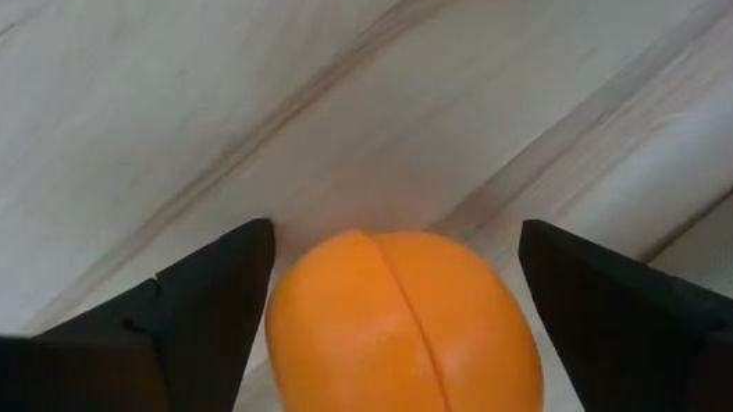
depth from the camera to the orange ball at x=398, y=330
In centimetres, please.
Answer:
7.7cm.
